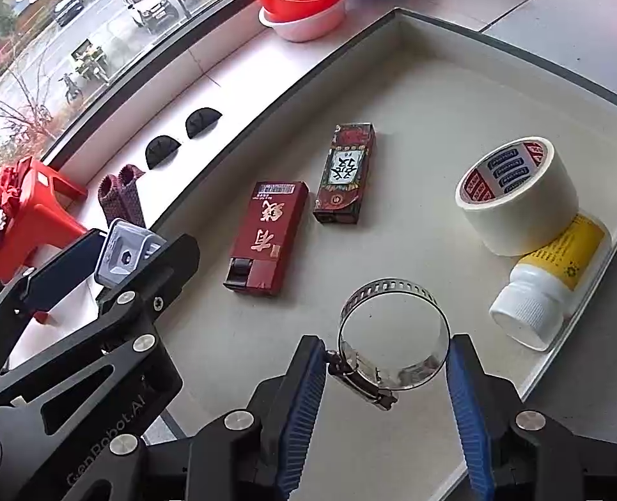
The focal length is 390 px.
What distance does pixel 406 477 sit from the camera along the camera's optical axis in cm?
15.6

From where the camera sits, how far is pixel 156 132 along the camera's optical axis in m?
1.304

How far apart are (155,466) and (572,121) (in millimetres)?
268

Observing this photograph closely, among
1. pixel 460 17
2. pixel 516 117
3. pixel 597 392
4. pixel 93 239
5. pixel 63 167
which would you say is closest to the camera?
pixel 597 392

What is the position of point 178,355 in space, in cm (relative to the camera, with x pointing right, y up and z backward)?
(-7.9, -6.2, -22.2)

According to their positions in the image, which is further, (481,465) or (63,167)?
(63,167)

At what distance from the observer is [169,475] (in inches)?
2.75

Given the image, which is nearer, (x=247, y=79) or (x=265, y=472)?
(x=265, y=472)

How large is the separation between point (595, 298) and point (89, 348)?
21.7 cm

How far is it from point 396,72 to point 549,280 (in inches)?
7.51

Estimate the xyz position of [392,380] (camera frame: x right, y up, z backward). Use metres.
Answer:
(0.024, -0.039, -0.112)

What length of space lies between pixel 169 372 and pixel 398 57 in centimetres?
26.3

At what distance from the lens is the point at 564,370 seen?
0.151 m

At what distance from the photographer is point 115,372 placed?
9.3 centimetres

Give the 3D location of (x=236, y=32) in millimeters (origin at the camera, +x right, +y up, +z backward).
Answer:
(-307, 809, -1316)

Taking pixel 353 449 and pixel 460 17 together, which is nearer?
pixel 353 449

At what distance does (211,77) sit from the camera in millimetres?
1331

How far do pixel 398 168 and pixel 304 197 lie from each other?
0.058 meters

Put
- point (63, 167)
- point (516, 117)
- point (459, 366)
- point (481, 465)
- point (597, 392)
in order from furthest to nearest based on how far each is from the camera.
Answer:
point (63, 167) → point (516, 117) → point (597, 392) → point (459, 366) → point (481, 465)

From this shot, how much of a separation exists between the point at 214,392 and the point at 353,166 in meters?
0.149

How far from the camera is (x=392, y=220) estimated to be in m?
0.209

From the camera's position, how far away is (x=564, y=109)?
198 millimetres

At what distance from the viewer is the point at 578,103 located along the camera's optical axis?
0.606 feet
